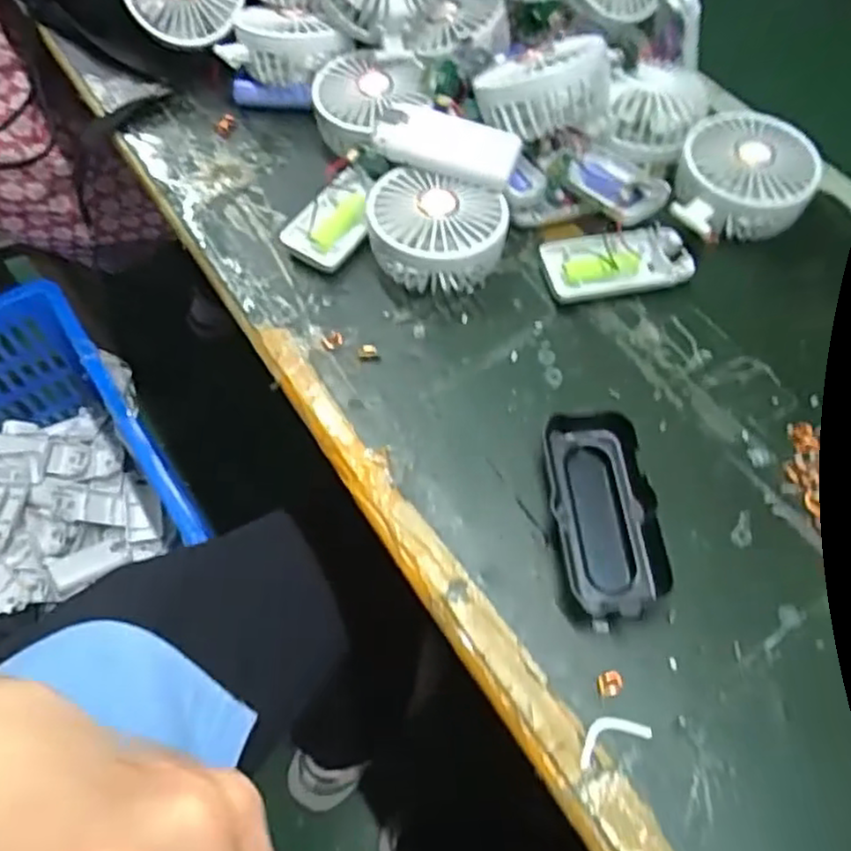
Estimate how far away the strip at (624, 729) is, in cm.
32.6
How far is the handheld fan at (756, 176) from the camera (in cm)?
46.2
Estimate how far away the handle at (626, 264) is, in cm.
45.4
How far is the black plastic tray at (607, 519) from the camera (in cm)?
36.7
